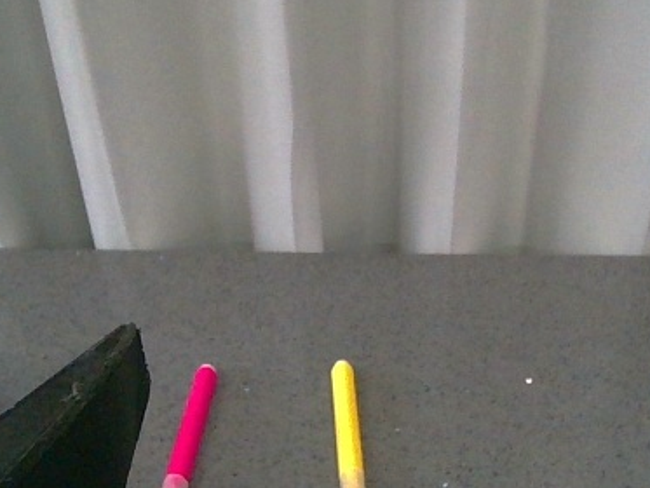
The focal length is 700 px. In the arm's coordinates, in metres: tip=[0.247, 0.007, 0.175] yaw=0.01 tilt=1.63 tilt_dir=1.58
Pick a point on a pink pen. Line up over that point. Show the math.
Pink pen: pixel (185, 450)
Going straight down, the gripper lands: below the picture
Gap right in the picture ≈ -0.127 m
Gap up in the picture ≈ 0.235 m
Picture right, in the arm's axes = (cos(yaw), sin(yaw)) = (cos(0.01), sin(0.01)) = (1.000, 0.010)
Picture up, in the arm's axes = (-sin(yaw), cos(yaw)) = (-0.010, 1.000)
Move = gap right · picture right + gap up · picture up = -0.127 · (1.000, 0.010) + 0.235 · (-0.010, 1.000) = (-0.129, 0.234) m
Target = tip + move = (0.247, 0.007) + (-0.129, 0.234) = (0.118, 0.241) m
Length of the move = √((-0.129)² + 0.234²) = 0.267 m
Lined up before moving (within 0.02 m)? 0.267 ≥ 0.02, so no
